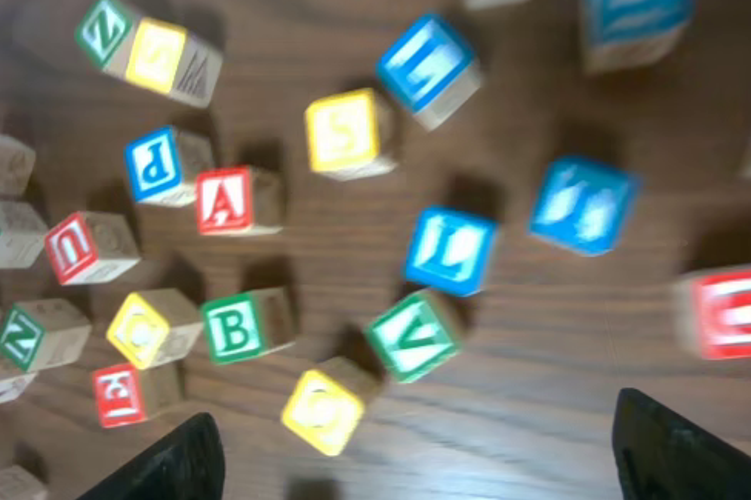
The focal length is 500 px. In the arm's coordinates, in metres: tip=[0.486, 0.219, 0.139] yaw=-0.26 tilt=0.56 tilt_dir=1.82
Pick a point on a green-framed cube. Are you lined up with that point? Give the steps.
Green-framed cube: pixel (414, 336)
Where the gripper would land: (493, 355)
Error right in the image ~ -0.029 m
Error up in the image ~ 0.011 m
Image right, in the arm's axes = (cos(yaw), sin(yaw)) = (cos(-0.26), sin(-0.26)) = (0.966, -0.257)
Image up, in the arm's axes = (-sin(yaw), cos(yaw)) = (0.257, 0.966)
Move = error right * image right + error up * image up = -0.029 * (0.966, -0.257) + 0.011 * (0.257, 0.966) = (-0.025, 0.018) m
Target = tip + move = (0.486, 0.219) + (-0.025, 0.018) = (0.461, 0.237) m
Length of the move = sqrt((-0.025)**2 + 0.018**2) = 0.031 m
Lined up (within 0.02 m)? 0.031 >= 0.02, so no
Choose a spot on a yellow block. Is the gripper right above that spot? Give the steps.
Yellow block: pixel (322, 413)
Where the gripper would land: (493, 355)
Error right in the image ~ -0.072 m
Error up in the image ~ -0.025 m
Image right, in the arm's axes = (cos(yaw), sin(yaw)) = (cos(-0.26), sin(-0.26)) = (0.966, -0.257)
Image up, in the arm's axes = (-sin(yaw), cos(yaw)) = (0.257, 0.966)
Move = error right * image right + error up * image up = -0.072 * (0.966, -0.257) + (-0.025) * (0.257, 0.966) = (-0.076, -0.006) m
Target = tip + move = (0.486, 0.219) + (-0.076, -0.006) = (0.410, 0.213) m
Length of the move = sqrt((-0.076)**2 + (-0.006)**2) = 0.076 m
Lined up (within 0.02 m)? 0.076 >= 0.02, so no
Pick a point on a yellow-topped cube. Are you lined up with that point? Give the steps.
Yellow-topped cube: pixel (154, 330)
Where the gripper would land: (493, 355)
Error right in the image ~ -0.163 m
Error up in the image ~ 0.009 m
Image right, in the arm's axes = (cos(yaw), sin(yaw)) = (cos(-0.26), sin(-0.26)) = (0.966, -0.257)
Image up, in the arm's axes = (-sin(yaw), cos(yaw)) = (0.257, 0.966)
Move = error right * image right + error up * image up = -0.163 * (0.966, -0.257) + 0.009 * (0.257, 0.966) = (-0.155, 0.051) m
Target = tip + move = (0.486, 0.219) + (-0.155, 0.051) = (0.331, 0.270) m
Length of the move = sqrt((-0.155)**2 + 0.051**2) = 0.163 m
Lined up (within 0.02 m)? 0.163 >= 0.02, so no
